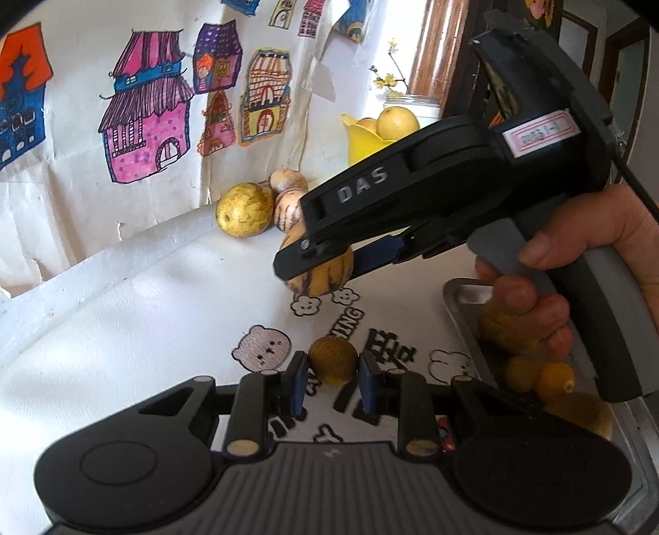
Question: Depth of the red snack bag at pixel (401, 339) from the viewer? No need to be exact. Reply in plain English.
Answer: I don't see the red snack bag anywhere in the frame.

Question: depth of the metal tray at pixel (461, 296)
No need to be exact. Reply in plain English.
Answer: Around 262 millimeters.

